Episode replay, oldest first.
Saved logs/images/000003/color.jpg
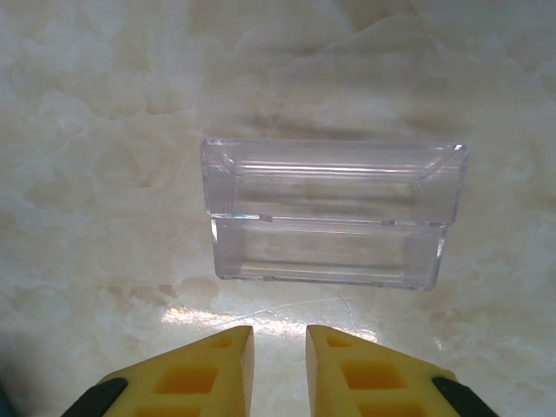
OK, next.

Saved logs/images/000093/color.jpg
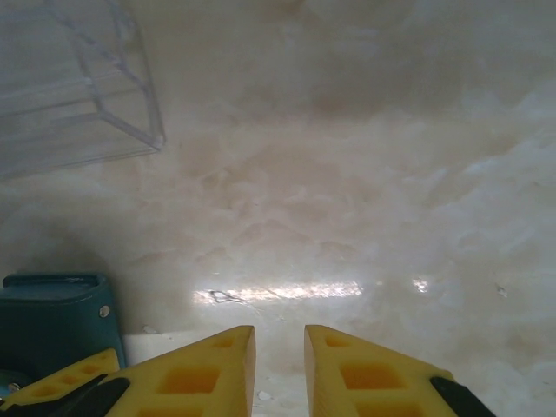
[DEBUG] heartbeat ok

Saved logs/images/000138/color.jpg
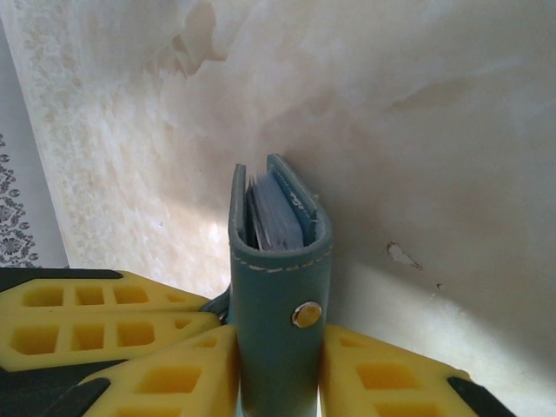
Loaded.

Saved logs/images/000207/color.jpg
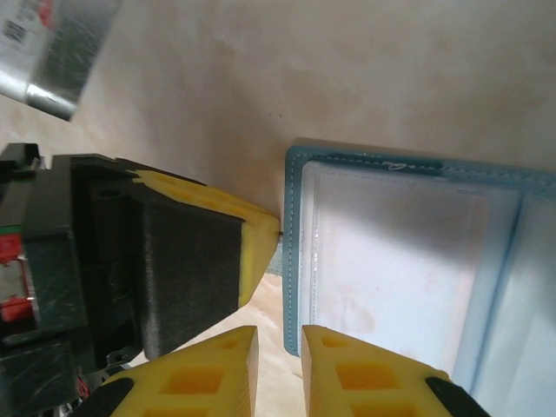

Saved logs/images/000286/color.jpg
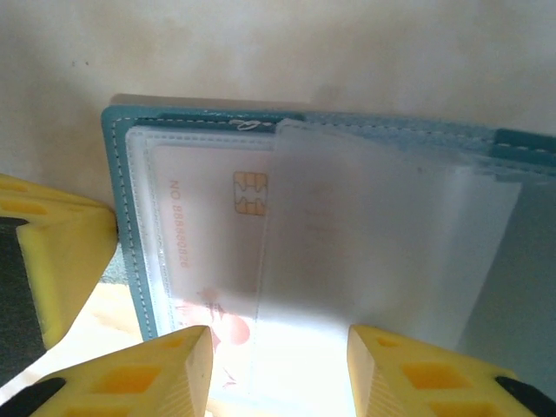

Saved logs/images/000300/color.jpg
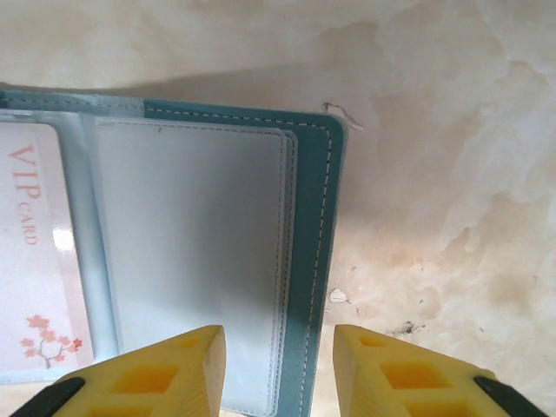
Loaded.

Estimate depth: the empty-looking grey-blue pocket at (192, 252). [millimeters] 98
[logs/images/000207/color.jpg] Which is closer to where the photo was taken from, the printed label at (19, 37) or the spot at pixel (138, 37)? printed label at (19, 37)
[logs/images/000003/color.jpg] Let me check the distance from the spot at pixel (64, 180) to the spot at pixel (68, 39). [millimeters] 83
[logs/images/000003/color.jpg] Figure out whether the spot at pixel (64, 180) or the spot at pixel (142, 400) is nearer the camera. spot at pixel (142, 400)
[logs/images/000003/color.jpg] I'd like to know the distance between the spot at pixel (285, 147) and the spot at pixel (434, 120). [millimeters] 82
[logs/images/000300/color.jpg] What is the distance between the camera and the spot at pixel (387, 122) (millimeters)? 120
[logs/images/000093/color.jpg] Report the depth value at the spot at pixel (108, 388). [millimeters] 61
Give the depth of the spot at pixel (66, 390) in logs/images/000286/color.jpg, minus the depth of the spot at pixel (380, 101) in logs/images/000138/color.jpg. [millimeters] -37
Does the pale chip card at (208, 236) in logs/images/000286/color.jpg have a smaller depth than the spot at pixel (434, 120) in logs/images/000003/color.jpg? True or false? True
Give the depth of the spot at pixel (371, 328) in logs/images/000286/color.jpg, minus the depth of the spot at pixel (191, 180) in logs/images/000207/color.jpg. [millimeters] -63
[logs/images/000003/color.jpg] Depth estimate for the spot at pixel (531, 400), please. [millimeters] 210
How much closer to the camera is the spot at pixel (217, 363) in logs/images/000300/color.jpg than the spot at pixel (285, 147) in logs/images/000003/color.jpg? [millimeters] 111
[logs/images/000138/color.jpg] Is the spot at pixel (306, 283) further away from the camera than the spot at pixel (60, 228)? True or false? False
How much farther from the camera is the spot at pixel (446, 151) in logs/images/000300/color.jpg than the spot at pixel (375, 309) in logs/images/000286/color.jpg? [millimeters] 37
